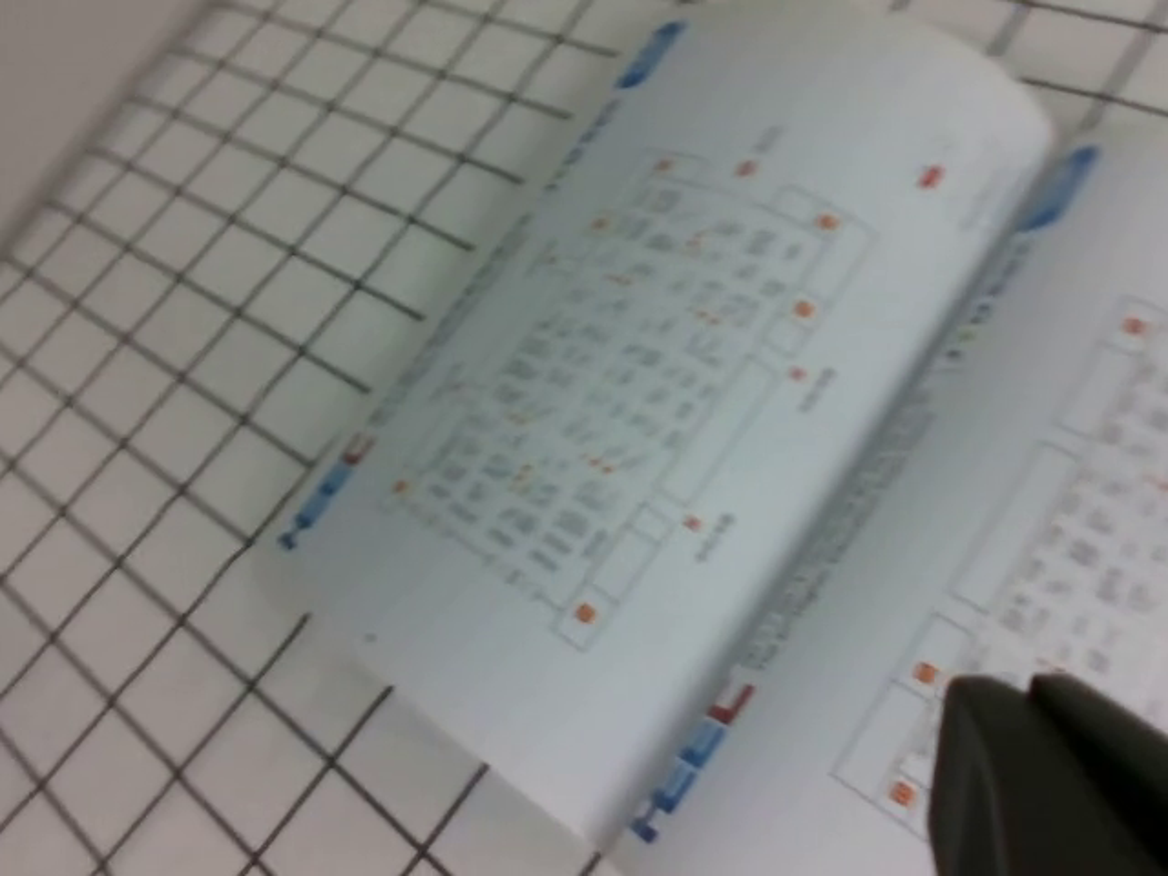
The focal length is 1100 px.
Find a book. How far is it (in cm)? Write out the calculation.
Location: (776, 438)
Edges: (561, 819), (1092, 134)
Size in pixels = √((1092 - 561)² + (819 - 134)²) = 867 px
Physical size ≈ 30.4 cm
Depth = focal length · physical size / size in pixels = 1100 · 30.4 / 867 = 38.6 cm
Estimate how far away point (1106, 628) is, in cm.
30.8
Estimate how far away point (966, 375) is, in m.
0.363
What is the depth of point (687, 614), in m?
0.364
